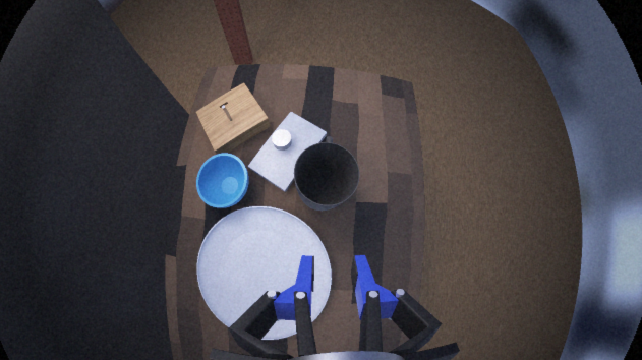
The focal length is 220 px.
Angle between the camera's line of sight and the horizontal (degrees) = 75°
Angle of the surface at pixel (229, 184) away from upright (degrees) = 90°
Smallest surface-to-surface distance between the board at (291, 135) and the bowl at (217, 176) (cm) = 1 centimetre
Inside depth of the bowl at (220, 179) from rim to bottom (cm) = 5 centimetres
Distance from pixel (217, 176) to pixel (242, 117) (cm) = 13 centimetres
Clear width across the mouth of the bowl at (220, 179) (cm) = 9 centimetres
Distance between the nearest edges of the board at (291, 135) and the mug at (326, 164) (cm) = 1 centimetre
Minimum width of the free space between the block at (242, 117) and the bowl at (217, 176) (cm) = 2 centimetres
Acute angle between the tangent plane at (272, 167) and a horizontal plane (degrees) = 0°
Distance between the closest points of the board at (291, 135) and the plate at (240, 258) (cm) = 3 centimetres
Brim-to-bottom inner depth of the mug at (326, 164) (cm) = 11 centimetres
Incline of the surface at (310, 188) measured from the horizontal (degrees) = 0°
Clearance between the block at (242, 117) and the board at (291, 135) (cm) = 2 centimetres
